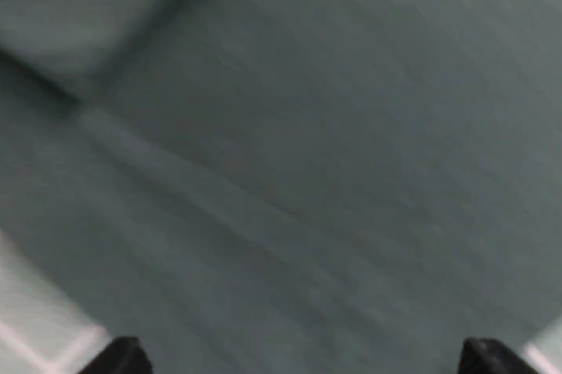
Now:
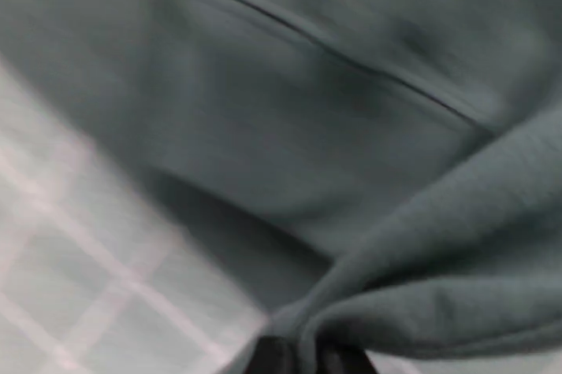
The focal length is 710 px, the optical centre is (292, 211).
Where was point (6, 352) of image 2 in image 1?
out of view
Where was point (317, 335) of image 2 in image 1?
on the gripper
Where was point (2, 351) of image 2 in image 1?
out of view
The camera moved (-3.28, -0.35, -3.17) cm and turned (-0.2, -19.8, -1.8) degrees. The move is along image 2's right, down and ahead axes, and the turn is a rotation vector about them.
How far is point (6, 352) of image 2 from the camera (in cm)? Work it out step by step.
In image 1: out of view, so can't triangulate
Estimated depth ≈ 28.3 cm
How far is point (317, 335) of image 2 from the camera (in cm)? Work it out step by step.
In image 1: it moves with the camera, so can't triangulate
Estimated depth ≈ 11.3 cm
